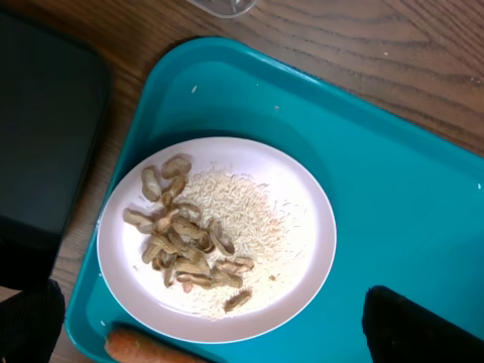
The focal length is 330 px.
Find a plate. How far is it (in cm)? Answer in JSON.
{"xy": [241, 156], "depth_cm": 24.5}
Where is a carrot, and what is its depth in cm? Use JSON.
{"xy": [131, 347], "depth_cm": 29.3}
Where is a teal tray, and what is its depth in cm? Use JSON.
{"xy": [434, 208], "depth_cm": 27.4}
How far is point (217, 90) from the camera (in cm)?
23.1
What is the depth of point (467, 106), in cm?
24.6
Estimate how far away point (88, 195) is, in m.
0.258
